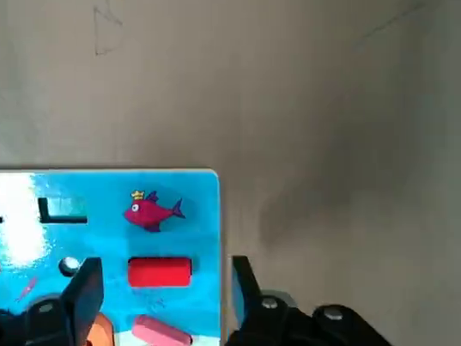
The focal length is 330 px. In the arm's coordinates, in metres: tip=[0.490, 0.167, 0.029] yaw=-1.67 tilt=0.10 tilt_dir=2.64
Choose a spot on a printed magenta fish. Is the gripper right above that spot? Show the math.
Printed magenta fish: at (154, 209)
Where the gripper would land: (172, 246)
Error right in the picture ≈ -0.009 m
Error up in the picture ≈ 0.021 m
Picture right, in the arm's axes = (cos(yaw), sin(yaw)) = (cos(-1.67), sin(-1.67)) = (-0.099, -0.995)
Picture up, in the arm's axes = (-sin(yaw), cos(yaw)) = (0.995, -0.099)
Move = error right × picture right + error up × picture up = -0.009 × (-0.099, -0.995) + 0.021 × (0.995, -0.099) = (0.022, 0.007) m
New position = tip + move = (0.490, 0.167) + (0.022, 0.007) = (0.512, 0.174) m
Distance to move = √(0.022² + 0.007²) = 0.023 m
Lined up (within 0.02 m)? 0.023 ≥ 0.02, so no
